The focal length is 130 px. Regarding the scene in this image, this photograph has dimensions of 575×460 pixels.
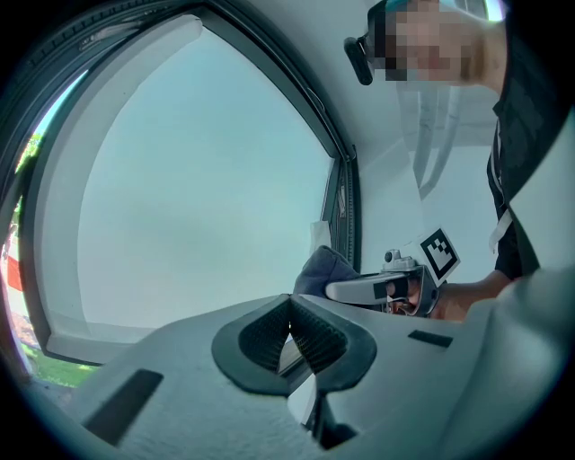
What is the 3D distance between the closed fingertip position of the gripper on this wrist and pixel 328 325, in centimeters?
4.9

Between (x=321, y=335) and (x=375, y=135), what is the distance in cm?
83.4

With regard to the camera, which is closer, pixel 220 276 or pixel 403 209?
pixel 220 276

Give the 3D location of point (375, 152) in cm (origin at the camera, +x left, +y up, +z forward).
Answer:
(-44.2, 38.0, 56.3)

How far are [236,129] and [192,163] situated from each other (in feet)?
0.445

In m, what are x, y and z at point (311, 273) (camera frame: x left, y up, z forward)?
(-0.031, -0.060, 0.171)

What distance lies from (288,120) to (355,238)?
0.513 m

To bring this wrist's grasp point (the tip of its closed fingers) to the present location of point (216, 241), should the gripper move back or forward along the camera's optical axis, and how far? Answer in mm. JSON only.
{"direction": "forward", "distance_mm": 160}

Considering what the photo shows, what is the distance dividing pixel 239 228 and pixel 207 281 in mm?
139

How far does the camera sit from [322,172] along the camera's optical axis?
0.585 metres

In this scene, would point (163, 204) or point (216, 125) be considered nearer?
point (163, 204)

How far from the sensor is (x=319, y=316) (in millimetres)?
70

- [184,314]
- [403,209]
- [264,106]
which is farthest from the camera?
[403,209]

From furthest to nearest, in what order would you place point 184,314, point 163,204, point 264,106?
1. point 264,106
2. point 184,314
3. point 163,204

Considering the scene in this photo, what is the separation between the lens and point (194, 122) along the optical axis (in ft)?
0.641

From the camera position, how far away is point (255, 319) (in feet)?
0.221

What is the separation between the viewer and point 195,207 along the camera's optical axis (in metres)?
0.231

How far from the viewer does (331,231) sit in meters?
0.578

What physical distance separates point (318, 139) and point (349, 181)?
24.1cm

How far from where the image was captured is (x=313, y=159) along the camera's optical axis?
1.717 feet

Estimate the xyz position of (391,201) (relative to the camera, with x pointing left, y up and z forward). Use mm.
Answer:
(-437, 109, 485)

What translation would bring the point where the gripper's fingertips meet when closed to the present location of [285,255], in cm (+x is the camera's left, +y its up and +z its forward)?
(1.5, -4.0, 33.7)

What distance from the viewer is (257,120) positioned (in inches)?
11.95

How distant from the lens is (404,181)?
45.7 centimetres

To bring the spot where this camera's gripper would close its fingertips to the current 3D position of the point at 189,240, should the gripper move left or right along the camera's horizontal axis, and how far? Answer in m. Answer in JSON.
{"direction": "left", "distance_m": 0.196}

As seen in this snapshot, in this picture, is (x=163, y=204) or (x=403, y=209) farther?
(x=403, y=209)
